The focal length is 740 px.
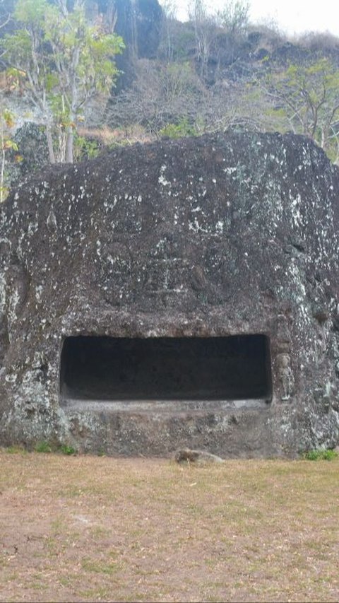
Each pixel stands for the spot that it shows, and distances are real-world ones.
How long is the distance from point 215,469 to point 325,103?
52.1ft

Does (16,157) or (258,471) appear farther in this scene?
(16,157)

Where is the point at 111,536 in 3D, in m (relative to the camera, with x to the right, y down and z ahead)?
(-0.38, 1.57, 4.96)

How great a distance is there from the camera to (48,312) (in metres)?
8.44

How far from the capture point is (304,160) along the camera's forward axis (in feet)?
29.1

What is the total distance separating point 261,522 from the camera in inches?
212

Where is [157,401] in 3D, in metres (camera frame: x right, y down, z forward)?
(-0.14, 1.16, 8.67)

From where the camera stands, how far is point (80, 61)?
64.2 ft

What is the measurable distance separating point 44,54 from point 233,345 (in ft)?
51.5

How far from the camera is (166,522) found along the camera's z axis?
17.6ft

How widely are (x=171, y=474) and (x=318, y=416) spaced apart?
2.03m

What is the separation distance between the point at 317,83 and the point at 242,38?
18.1 metres

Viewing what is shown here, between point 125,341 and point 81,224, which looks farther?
point 125,341

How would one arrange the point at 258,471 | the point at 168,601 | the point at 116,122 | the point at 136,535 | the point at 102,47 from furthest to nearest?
the point at 116,122 > the point at 102,47 > the point at 258,471 > the point at 136,535 > the point at 168,601

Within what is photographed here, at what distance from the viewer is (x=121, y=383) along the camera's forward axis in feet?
33.6

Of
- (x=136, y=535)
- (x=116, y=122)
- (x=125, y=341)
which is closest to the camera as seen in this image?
(x=136, y=535)

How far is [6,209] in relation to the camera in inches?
359

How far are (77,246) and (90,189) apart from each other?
705 millimetres

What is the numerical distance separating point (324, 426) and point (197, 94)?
22.3 m

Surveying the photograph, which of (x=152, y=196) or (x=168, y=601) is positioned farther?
(x=152, y=196)

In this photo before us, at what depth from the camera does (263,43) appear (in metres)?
36.7

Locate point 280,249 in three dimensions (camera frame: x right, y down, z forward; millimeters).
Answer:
(1258, -583, 8406)

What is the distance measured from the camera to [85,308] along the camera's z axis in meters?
8.23
